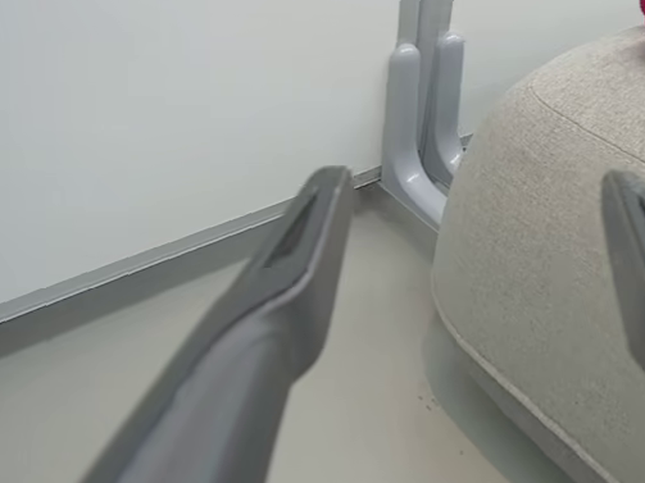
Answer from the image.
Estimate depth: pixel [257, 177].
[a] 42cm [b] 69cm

[b] 69cm

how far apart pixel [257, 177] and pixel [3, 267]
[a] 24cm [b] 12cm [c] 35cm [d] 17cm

[a] 24cm

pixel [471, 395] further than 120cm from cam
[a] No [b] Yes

[a] No

